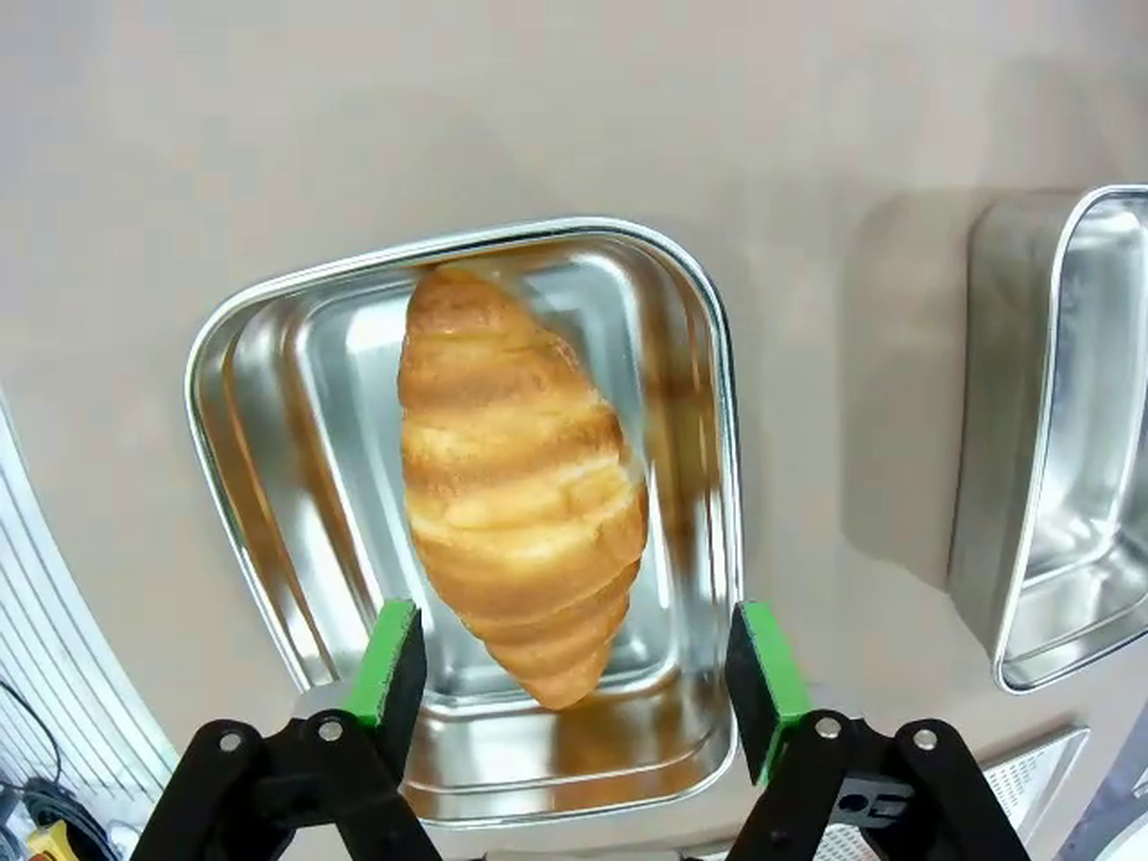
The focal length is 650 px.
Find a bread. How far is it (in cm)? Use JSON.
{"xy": [517, 476], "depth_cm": 16.0}
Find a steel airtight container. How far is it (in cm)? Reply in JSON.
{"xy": [467, 243], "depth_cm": 12.6}
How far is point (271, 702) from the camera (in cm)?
24.4
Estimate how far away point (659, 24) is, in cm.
16.0
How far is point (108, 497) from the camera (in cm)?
20.6
